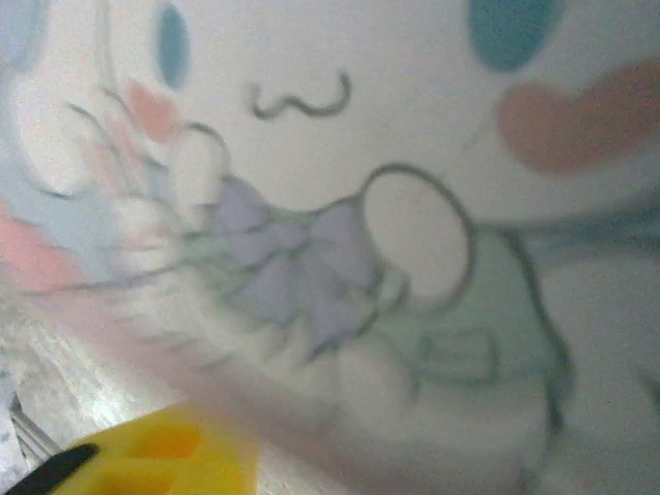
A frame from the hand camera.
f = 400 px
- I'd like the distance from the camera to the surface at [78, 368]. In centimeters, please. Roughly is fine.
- Around 33 cm.
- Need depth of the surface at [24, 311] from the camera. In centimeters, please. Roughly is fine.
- It's about 38 cm away.
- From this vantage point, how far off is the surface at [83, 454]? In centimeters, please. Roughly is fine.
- It's roughly 6 cm from the lens.
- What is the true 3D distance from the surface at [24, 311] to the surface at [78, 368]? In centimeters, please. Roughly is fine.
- Estimated: 10 cm.
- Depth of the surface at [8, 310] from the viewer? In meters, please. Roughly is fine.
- 0.40 m from the camera.
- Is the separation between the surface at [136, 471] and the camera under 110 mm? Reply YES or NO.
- YES
